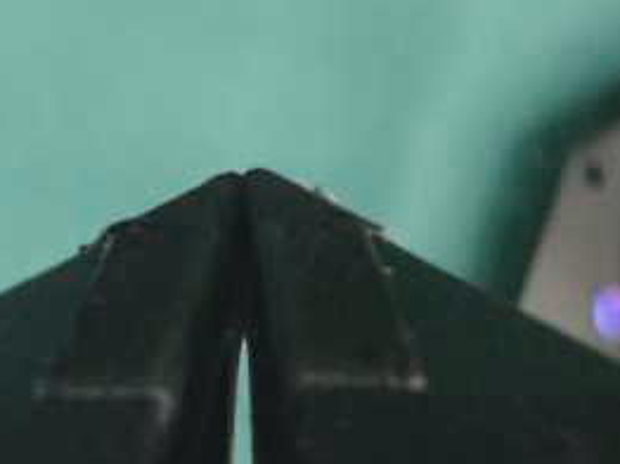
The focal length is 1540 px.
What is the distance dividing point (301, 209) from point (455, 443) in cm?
5.5

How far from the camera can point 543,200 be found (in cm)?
39.7

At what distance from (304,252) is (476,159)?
0.891ft

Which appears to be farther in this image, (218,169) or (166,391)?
(218,169)

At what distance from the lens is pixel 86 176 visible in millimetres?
387

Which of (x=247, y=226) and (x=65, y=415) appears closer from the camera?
(x=65, y=415)

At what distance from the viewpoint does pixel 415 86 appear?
1.258ft

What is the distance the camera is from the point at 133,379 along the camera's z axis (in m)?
0.096

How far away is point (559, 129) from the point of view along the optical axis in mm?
390

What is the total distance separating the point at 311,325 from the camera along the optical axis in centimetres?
10.7

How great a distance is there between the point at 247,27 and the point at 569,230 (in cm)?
9.3

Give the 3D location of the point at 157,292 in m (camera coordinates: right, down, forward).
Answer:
(-0.011, 0.004, 0.113)

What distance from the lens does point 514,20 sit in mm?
378

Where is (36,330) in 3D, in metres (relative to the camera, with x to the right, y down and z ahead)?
(-0.018, 0.007, 0.103)

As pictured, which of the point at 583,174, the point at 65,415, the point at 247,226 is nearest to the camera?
the point at 65,415

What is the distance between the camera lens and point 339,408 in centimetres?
9.2

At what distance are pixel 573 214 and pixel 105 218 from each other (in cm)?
11.7

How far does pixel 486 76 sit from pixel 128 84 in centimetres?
8.9

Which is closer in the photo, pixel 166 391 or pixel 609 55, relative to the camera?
pixel 166 391

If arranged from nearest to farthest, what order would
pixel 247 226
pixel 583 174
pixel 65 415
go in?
pixel 65 415, pixel 247 226, pixel 583 174

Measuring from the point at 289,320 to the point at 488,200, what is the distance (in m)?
0.291

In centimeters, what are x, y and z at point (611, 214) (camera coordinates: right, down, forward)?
(7.3, -0.4, 37.9)

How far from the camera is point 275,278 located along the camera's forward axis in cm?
11.9
